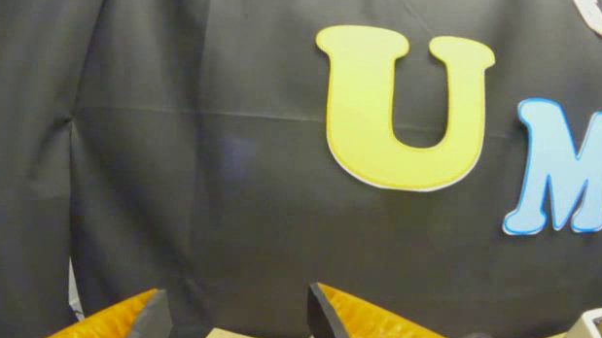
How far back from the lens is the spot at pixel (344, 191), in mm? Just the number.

569

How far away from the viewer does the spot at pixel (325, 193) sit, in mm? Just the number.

574

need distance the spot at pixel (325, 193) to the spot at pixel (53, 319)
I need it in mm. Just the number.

754

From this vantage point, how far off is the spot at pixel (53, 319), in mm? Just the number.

506

